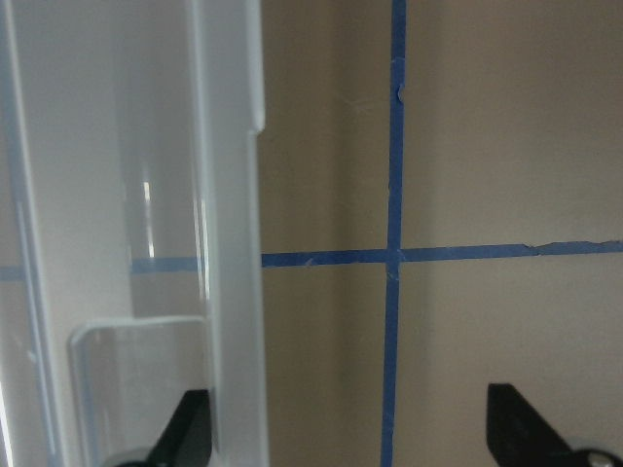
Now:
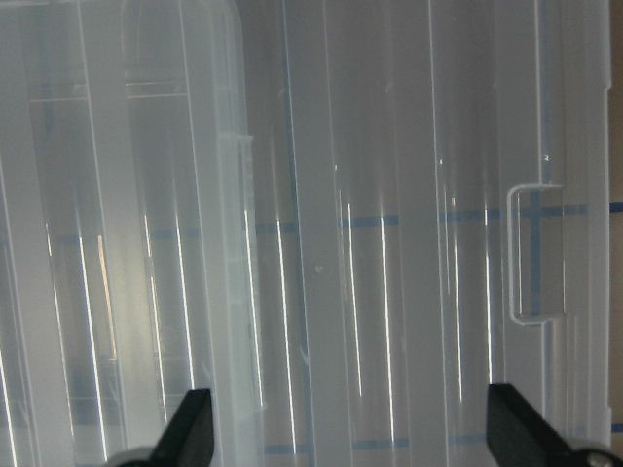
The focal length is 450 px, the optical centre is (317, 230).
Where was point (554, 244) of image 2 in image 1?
[418, 298]
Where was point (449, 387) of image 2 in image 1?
out of view
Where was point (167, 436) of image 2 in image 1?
on the gripper
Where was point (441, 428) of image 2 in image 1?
out of view
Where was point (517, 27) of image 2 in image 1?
out of view
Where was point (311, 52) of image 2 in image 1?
out of view
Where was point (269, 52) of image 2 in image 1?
out of view
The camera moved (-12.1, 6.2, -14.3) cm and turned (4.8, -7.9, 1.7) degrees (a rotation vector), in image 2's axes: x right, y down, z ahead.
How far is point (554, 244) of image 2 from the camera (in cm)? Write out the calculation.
In image 1: (418, 298)
Lens distortion: small
Without the rotation = (418, 298) rotated by (-4.8, 7.9, -1.7) degrees = (491, 337)
Shift in y = 337 - 244 = 93 px
Pixels from centre = 337 - 230 = 107 px
Depth = (focal length · move down - pixels from centre · move ahead) / shift = (450 · 6.2 - 107 · (-14.3)) / 93 = (2790 - (-1530.1)) / 93 = 4320.1 / 93 = 46.5 cm
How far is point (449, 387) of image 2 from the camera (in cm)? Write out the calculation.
In image 1: out of view, so can't triangulate
Estimated depth ≈ 47.9 cm
